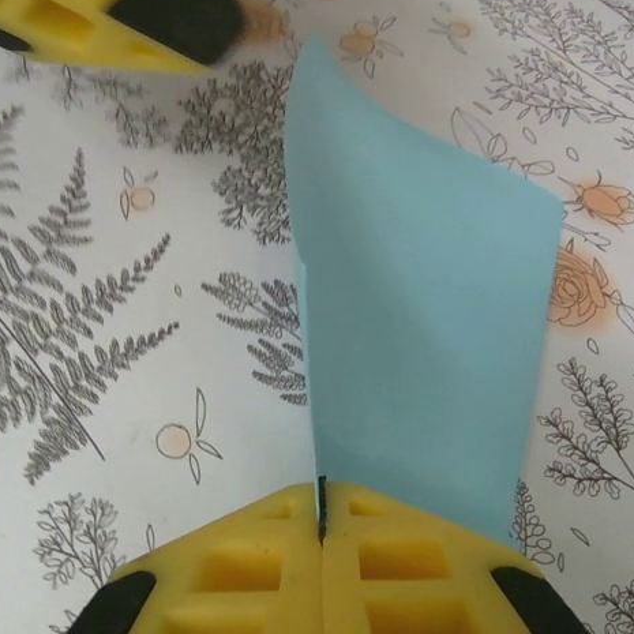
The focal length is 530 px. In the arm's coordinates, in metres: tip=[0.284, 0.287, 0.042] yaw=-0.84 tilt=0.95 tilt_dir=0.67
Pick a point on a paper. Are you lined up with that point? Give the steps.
Paper: at (427, 244)
Spot straight below the gripper: (309, 530)
Error right in the image: about 0.034 m
Error up in the image: about 0.076 m
Image right, in the arm's axes = (cos(yaw), sin(yaw)) = (cos(-0.84), sin(-0.84)) = (0.667, -0.745)
Image up, in the arm's axes = (-sin(yaw), cos(yaw)) = (0.745, 0.667)
Move = error right * image right + error up * image up = 0.034 * (0.667, -0.745) + 0.076 * (0.745, 0.667) = (0.079, 0.025) m
Target = tip + move = (0.284, 0.287) + (0.079, 0.025) = (0.363, 0.312) m
Distance to move = sqrt(0.079^2 + 0.025^2) = 0.083 m
Lined up (within 0.02 m)? 0.083 >= 0.02, so no
